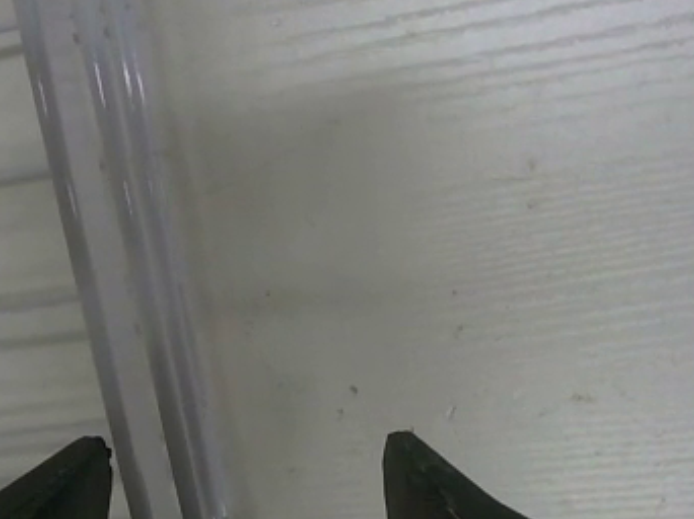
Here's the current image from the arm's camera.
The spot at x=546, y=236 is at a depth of 0.196 metres.
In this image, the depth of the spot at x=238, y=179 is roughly 0.195 metres.
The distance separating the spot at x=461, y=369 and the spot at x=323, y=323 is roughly 0.036 metres.
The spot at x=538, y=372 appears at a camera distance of 0.201 metres.
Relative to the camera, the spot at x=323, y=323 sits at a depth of 0.201 metres.
